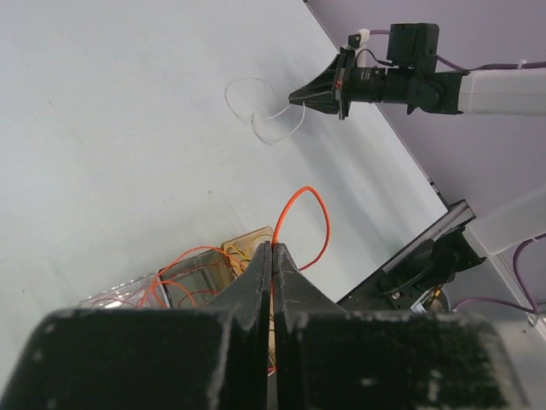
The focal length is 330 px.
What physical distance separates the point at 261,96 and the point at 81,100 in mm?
311

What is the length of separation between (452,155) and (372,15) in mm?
410

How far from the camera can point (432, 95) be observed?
47.9 centimetres

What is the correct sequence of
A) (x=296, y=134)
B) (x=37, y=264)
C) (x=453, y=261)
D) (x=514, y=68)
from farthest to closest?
(x=296, y=134)
(x=453, y=261)
(x=514, y=68)
(x=37, y=264)

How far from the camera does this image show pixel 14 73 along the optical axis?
0.439 m

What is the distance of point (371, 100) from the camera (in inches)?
21.59

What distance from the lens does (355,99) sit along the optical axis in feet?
1.829

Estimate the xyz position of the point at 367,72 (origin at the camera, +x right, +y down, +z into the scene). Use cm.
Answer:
(15.0, -21.6, 53.4)

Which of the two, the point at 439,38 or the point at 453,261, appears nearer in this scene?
the point at 453,261

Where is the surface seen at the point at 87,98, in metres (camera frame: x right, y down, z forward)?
(-0.267, -0.154, 0.472)

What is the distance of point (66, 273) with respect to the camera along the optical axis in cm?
37.4

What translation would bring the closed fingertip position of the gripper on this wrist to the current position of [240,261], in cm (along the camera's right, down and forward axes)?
(-4.1, 5.2, 27.0)

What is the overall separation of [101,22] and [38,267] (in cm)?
40.7

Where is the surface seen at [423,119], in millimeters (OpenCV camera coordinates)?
(380, -222, 839)

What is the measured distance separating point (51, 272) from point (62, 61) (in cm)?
30.9

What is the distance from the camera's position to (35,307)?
0.348 metres

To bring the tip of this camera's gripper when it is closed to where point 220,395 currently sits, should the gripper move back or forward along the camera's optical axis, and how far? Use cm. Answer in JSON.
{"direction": "back", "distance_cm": 11.6}

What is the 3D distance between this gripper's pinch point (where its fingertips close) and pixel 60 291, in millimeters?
327

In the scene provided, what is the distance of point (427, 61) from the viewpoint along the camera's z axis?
1.611 ft

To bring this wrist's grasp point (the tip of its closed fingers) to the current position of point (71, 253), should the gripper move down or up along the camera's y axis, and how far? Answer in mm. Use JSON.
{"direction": "down", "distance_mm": 37}

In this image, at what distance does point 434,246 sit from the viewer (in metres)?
0.558

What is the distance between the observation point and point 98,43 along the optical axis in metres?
0.519

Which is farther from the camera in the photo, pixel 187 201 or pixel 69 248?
pixel 187 201

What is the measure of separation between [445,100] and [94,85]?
1.684 ft

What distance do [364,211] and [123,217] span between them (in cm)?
43.2

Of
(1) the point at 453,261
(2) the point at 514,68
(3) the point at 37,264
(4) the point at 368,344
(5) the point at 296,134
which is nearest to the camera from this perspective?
(4) the point at 368,344

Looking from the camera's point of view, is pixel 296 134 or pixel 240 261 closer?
pixel 240 261
